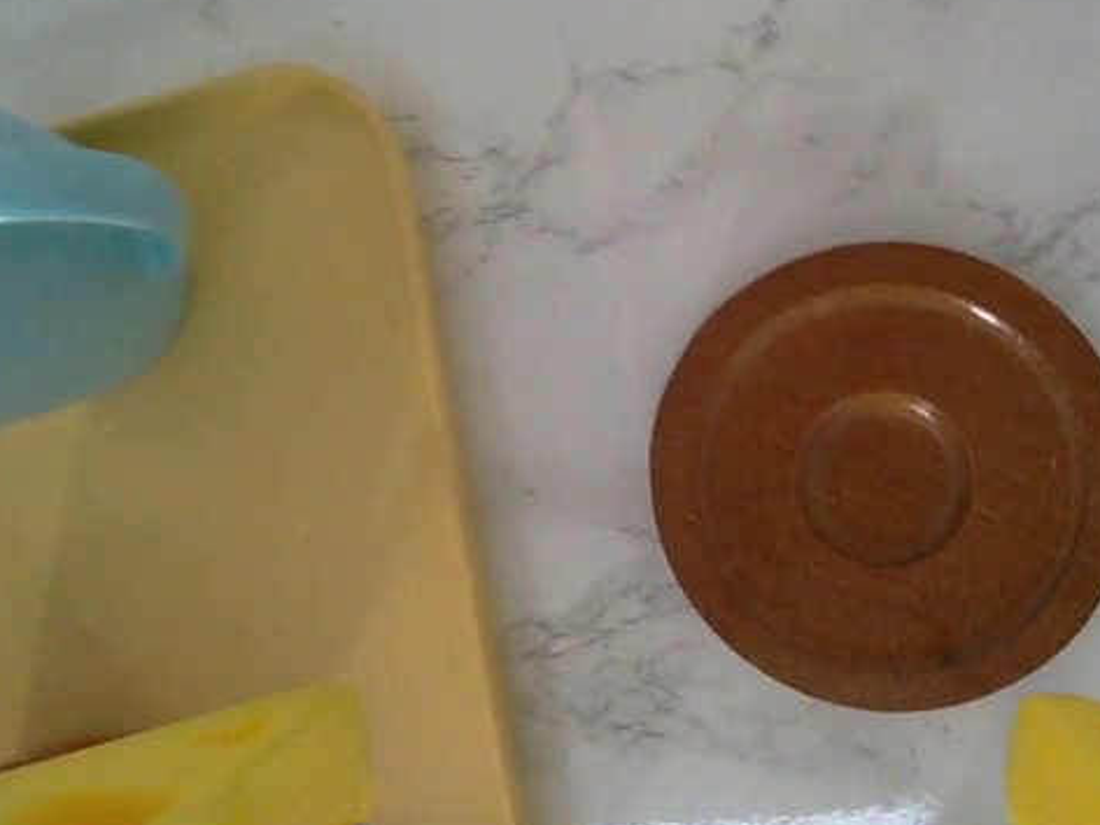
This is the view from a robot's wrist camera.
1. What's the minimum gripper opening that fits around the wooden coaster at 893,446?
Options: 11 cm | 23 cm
11 cm
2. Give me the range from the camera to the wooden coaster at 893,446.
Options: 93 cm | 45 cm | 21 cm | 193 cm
21 cm
